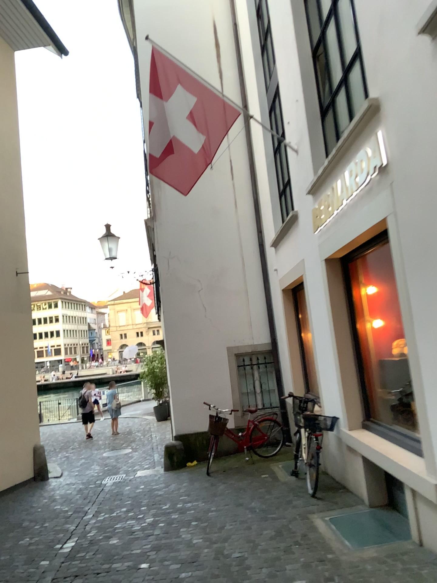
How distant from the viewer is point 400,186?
3.36 metres

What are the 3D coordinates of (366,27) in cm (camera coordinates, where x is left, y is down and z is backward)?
(-114, -198, -372)

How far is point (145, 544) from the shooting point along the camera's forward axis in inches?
185

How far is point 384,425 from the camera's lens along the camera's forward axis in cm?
449

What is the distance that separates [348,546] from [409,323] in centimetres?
193

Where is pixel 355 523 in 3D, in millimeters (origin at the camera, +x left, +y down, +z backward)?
(-1224, 2122, -4316)

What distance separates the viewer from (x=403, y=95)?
3156 millimetres

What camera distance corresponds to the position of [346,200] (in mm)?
4383

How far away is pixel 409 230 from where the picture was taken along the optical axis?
3357mm

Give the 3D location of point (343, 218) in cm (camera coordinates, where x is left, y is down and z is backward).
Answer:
(-117, -61, -448)

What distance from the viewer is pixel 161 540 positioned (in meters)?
4.73

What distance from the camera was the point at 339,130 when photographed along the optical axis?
16.2 feet

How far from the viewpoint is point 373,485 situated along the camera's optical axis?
15.0 ft

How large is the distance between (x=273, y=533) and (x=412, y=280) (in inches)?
106
